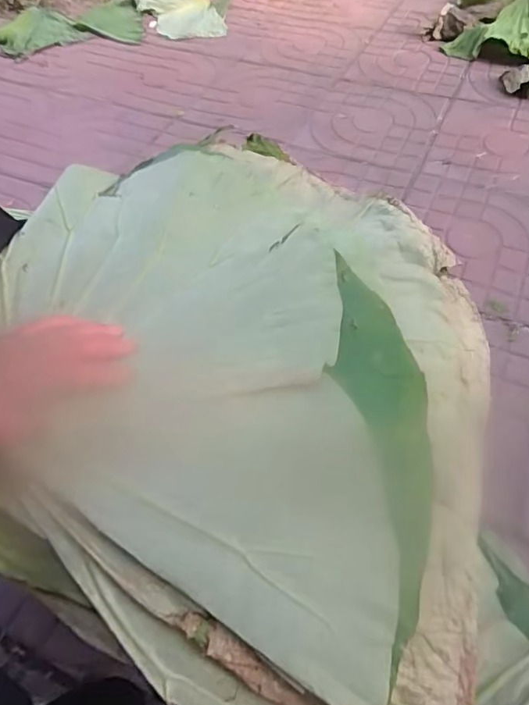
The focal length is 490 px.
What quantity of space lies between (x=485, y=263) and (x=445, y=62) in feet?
2.328

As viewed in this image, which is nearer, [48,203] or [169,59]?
[48,203]

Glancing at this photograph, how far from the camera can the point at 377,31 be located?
1.256m

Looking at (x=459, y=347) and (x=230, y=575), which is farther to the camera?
(x=459, y=347)

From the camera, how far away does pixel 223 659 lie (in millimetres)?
346

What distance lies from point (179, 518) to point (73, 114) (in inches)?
46.28

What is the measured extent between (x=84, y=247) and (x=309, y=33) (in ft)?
3.896

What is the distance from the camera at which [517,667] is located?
0.520m

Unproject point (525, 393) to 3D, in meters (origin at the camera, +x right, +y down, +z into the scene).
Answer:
(0.375, 0.056, 0.670)

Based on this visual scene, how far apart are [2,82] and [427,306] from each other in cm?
139.1

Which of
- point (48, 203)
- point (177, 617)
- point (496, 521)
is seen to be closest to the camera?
point (177, 617)

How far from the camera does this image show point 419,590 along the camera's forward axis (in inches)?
14.59

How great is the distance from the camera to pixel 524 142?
3.023ft

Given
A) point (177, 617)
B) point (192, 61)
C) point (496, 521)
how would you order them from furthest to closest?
point (192, 61)
point (496, 521)
point (177, 617)

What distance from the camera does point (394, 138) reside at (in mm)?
998

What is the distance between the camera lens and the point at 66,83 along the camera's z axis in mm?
1273

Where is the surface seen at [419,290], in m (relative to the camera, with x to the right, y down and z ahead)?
(0.150, -0.062, 0.448)

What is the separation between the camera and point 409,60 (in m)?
1.143

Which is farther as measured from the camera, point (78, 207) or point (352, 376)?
point (78, 207)

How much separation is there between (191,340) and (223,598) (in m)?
0.192

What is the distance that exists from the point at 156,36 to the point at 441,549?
1.521m

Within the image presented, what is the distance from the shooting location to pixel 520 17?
3.528 feet

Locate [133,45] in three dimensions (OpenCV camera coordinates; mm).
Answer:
(-380, -892, 1335)
